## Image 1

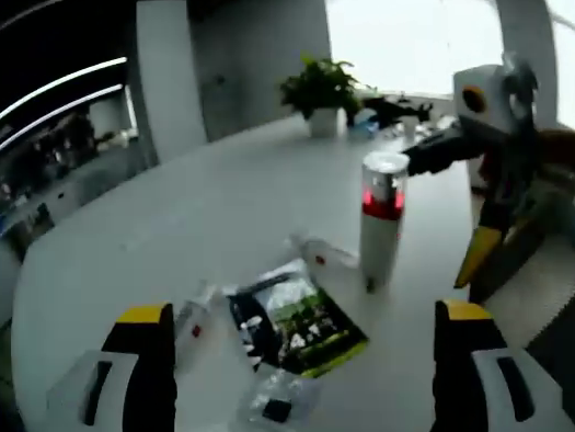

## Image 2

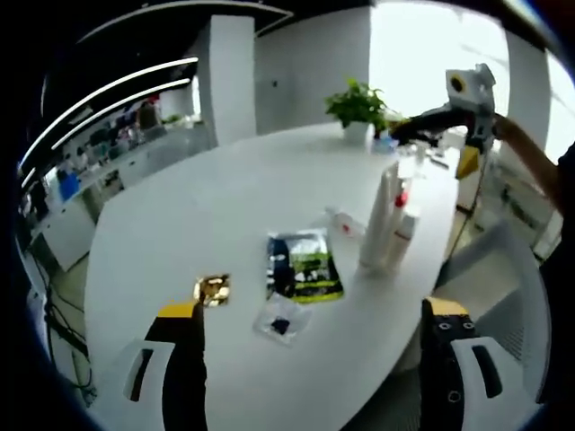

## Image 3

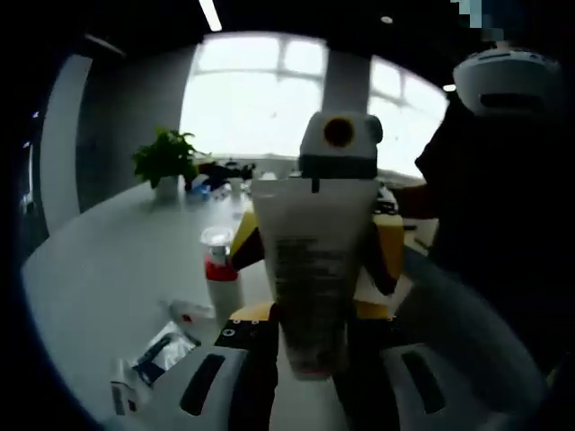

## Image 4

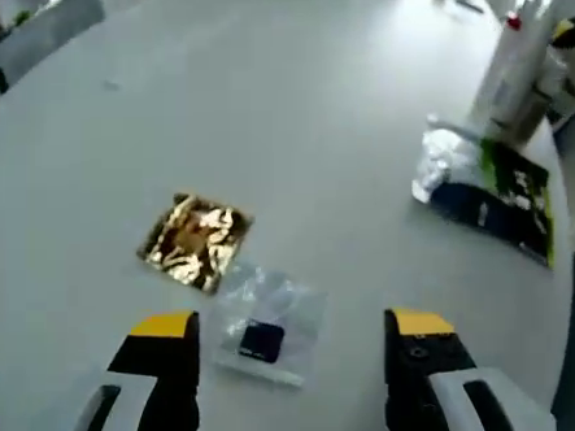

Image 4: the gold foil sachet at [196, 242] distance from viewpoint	0.2 m
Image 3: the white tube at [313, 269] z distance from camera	0.1 m
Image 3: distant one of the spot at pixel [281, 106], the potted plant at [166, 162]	the spot at pixel [281, 106]
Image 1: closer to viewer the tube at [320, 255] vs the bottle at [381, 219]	the bottle
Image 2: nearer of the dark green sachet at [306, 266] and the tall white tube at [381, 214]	the tall white tube
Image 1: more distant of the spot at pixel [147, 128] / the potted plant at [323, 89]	the spot at pixel [147, 128]
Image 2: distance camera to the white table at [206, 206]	0.5 m
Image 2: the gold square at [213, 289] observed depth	0.3 m
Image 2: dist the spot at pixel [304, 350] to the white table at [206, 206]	0.4 m
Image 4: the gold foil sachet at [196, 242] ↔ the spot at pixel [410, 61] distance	0.4 m
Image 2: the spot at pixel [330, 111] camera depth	0.9 m
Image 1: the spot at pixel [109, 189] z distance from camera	0.9 m
